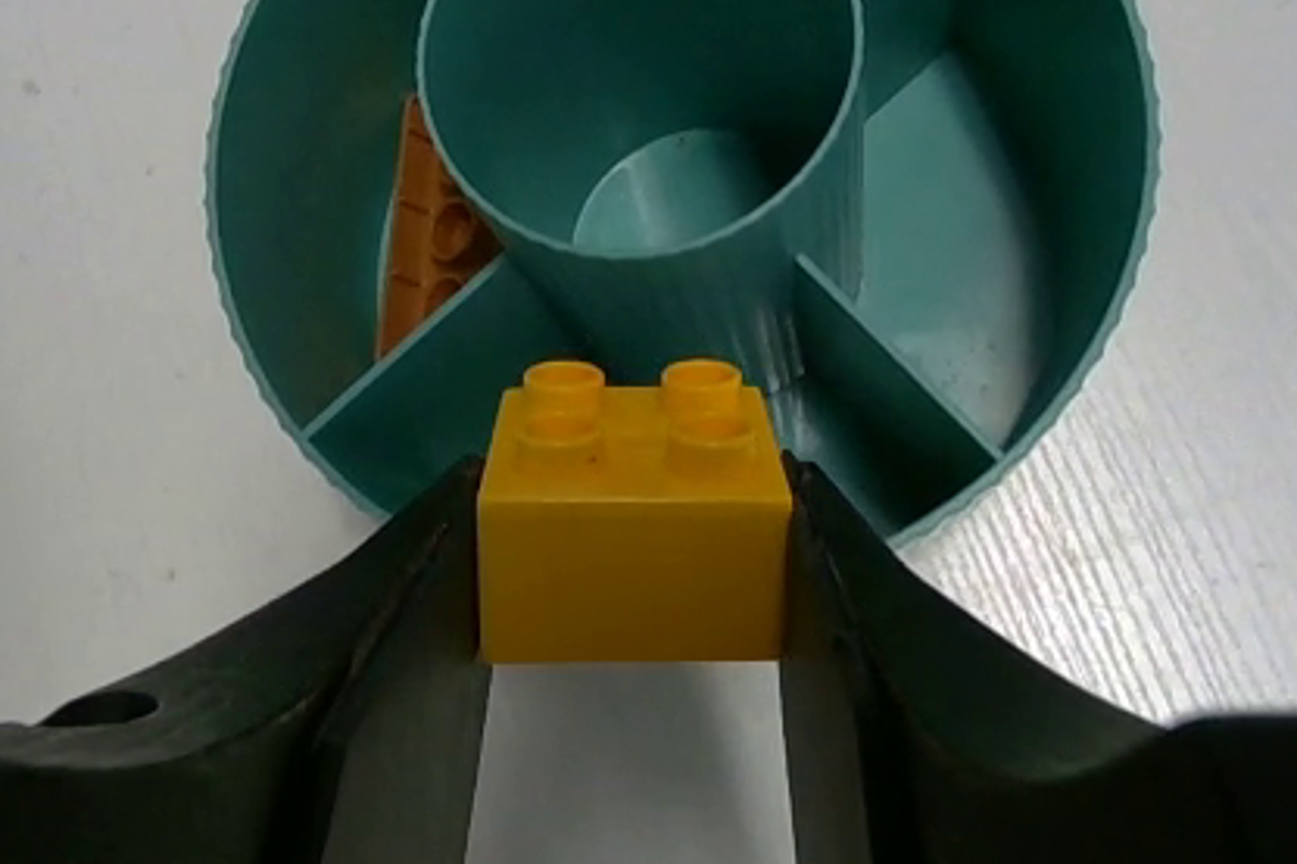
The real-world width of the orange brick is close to 1.2 in.
